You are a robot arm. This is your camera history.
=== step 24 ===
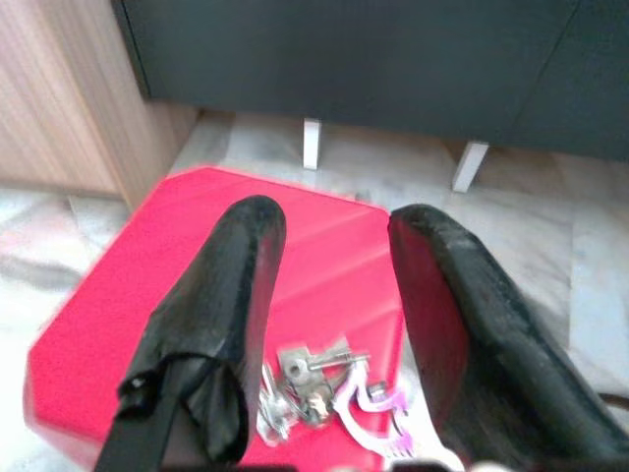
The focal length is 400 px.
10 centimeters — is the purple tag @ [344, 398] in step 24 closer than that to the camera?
nope
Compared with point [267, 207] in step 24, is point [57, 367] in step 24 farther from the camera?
yep
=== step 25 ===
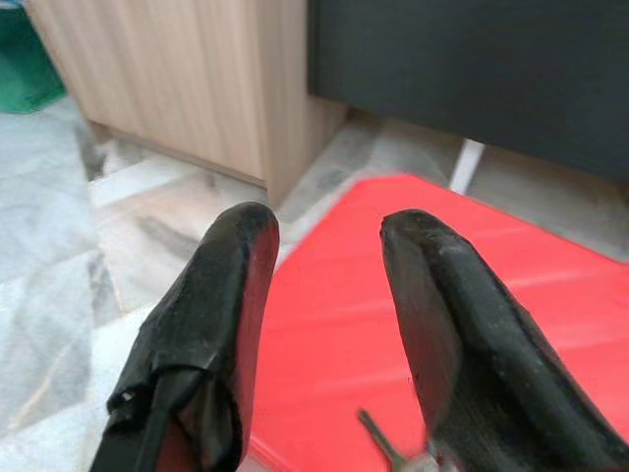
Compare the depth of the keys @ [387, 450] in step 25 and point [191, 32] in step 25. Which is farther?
point [191, 32] in step 25
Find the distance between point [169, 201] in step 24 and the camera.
about 39.3 centimeters
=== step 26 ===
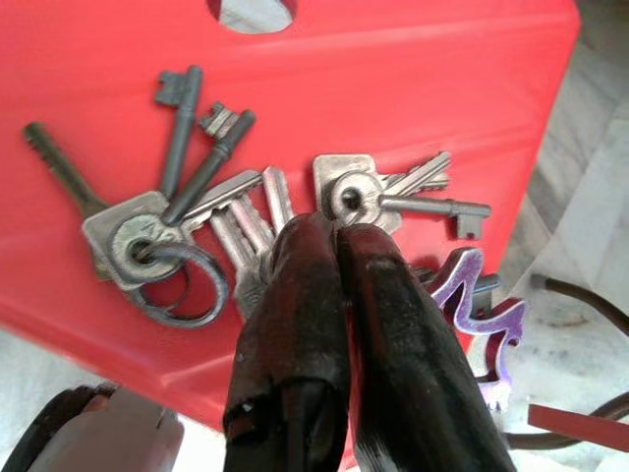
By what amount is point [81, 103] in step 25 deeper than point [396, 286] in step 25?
about 91.8 centimeters
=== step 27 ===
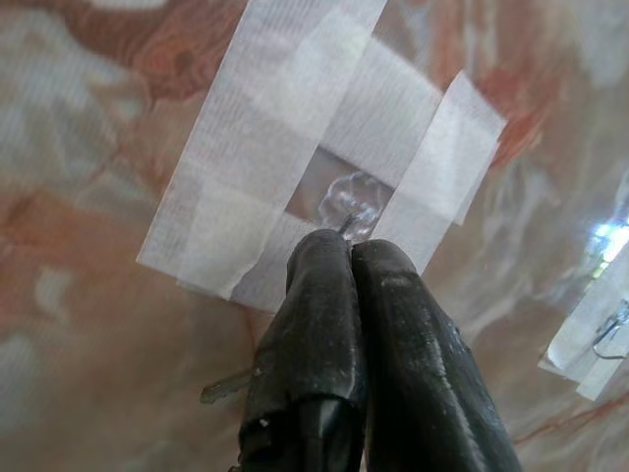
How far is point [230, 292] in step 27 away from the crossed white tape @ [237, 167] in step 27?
about 4.0 centimeters
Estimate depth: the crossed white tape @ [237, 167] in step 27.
about 11.0 centimeters
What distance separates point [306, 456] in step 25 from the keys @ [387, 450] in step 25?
about 4.3 centimeters
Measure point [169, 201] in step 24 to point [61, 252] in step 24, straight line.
about 64.8 centimeters
